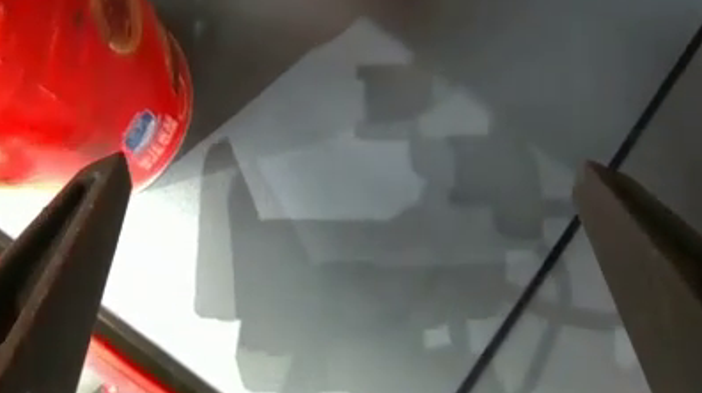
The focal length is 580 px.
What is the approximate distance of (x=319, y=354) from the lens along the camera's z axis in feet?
0.621

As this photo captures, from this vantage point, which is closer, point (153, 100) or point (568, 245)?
point (153, 100)

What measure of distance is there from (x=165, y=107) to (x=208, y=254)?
0.182ft

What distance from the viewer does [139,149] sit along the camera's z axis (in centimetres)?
15.1

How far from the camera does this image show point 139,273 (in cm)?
18.7

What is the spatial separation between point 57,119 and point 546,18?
0.573ft

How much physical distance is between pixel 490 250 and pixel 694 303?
0.373 feet

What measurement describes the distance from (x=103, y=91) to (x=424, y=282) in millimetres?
121

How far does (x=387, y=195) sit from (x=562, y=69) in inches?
3.13

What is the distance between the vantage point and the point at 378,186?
19.9cm

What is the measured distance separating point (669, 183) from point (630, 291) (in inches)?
4.97

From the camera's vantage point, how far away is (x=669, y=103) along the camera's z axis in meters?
0.216

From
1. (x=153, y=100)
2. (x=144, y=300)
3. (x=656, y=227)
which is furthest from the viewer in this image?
(x=144, y=300)

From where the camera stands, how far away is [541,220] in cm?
20.4

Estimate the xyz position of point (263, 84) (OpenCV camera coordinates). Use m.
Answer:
(-0.031, -0.039, 0.199)

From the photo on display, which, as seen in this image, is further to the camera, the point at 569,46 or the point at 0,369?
the point at 569,46

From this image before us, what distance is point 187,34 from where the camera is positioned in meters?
0.199

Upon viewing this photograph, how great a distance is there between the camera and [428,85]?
0.206 m

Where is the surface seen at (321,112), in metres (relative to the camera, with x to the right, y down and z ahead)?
(-0.010, -0.029, 0.200)

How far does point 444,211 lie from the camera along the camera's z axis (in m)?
0.200

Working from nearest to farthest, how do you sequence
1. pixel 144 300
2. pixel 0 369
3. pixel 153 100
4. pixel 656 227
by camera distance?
pixel 0 369 → pixel 656 227 → pixel 153 100 → pixel 144 300

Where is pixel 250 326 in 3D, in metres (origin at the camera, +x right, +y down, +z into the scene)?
(-0.033, 0.043, 0.188)

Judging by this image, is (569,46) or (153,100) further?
(569,46)
